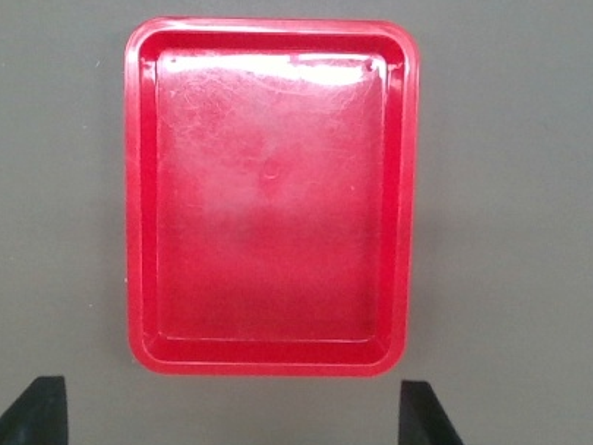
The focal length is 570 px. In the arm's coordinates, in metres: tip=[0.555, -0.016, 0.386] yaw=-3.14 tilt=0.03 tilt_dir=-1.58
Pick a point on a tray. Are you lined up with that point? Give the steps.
Tray: pixel (270, 129)
Going straight down, the gripper lands at: (261, 212)
Error right in the image ~ 0.009 m
Error up in the image ~ 0.080 m
Image right, in the arm's axes = (cos(yaw), sin(yaw)) = (cos(-3.14), sin(-3.14)) = (-1.000, -0.002)
Image up, in the arm's axes = (-sin(yaw), cos(yaw)) = (0.002, -1.000)
Move = error right * image right + error up * image up = 0.009 * (-1.000, -0.002) + 0.080 * (0.002, -1.000) = (-0.009, -0.080) m
New position = tip + move = (0.555, -0.016) + (-0.009, -0.080) = (0.546, -0.096) m
Distance to move = sqrt((-0.009)**2 + (-0.080)**2) = 0.081 m
Lined up (within 0.02 m)? 0.081 >= 0.02, so no
